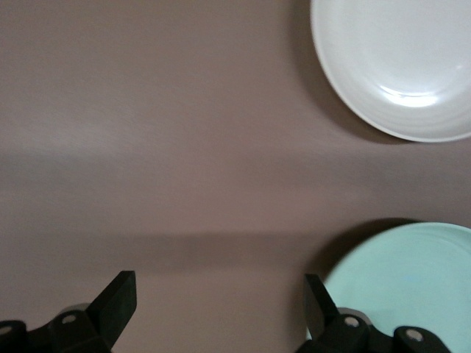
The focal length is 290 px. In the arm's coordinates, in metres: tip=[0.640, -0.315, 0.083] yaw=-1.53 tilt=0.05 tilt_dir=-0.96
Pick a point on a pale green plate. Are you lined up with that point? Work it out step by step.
Pale green plate: at (406, 277)
Where the gripper would land: (222, 243)
Offset right in the picture ≈ 0.168 m
Offset up in the picture ≈ -0.036 m
Picture right, in the arm's axes = (cos(yaw), sin(yaw)) = (cos(-1.53), sin(-1.53)) = (0.041, -0.999)
Picture up, in the arm's axes = (-sin(yaw), cos(yaw)) = (0.999, 0.041)
Move = offset right × picture right + offset up × picture up = 0.168 × (0.041, -0.999) + (-0.036) × (0.999, 0.041) = (-0.029, -0.169) m
Goal = tip + move = (0.640, -0.315) + (-0.029, -0.169) = (0.611, -0.484) m
Distance to move = √((-0.029)² + (-0.169)²) = 0.171 m
Lined up (within 0.02 m)? 0.171 ≥ 0.02, so no
